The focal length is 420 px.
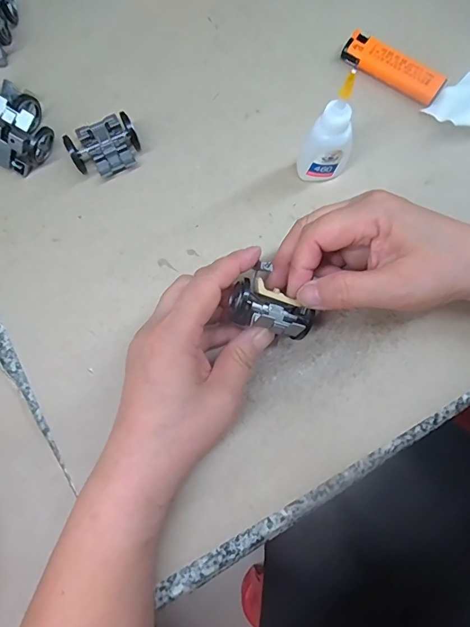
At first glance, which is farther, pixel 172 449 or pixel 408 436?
pixel 408 436

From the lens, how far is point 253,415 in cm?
26.6

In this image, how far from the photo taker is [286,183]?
0.306m

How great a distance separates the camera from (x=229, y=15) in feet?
1.136

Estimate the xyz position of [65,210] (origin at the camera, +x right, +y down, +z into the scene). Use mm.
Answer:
(-122, -75, 301)

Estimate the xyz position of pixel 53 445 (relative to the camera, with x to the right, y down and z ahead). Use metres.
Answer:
(-0.114, 0.083, 0.263)

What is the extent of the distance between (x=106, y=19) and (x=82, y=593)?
403 millimetres

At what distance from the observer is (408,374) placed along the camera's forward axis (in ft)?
0.897

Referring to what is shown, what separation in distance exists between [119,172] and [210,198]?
0.225 ft

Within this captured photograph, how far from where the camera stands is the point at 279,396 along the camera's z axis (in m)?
0.268

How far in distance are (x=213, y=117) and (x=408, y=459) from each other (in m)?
0.304

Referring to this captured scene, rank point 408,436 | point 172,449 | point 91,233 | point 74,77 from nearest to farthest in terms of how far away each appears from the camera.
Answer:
1. point 172,449
2. point 408,436
3. point 91,233
4. point 74,77

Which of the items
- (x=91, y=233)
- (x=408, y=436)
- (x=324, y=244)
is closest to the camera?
(x=324, y=244)

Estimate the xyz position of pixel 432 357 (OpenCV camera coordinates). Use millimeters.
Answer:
(131, 29, 277)

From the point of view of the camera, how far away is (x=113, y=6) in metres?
0.347

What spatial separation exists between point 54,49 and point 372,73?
253 mm

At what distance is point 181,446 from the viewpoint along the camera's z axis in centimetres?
20.2

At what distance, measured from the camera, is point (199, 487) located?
0.257 m

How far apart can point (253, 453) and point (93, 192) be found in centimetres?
21.3

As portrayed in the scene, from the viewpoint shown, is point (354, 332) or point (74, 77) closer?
point (354, 332)

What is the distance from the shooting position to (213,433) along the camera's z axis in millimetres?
210

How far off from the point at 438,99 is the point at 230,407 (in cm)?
28.1
